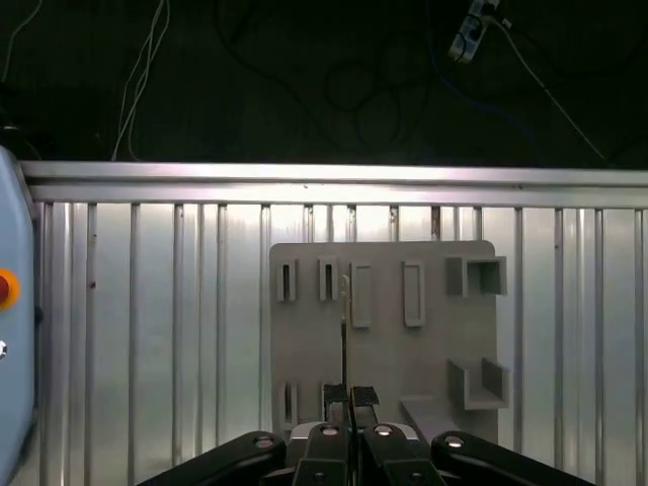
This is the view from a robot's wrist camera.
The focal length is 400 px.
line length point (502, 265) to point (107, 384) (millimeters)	364
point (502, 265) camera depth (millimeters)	332
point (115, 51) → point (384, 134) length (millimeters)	846
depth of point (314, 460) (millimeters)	96
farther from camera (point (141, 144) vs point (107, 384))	point (141, 144)
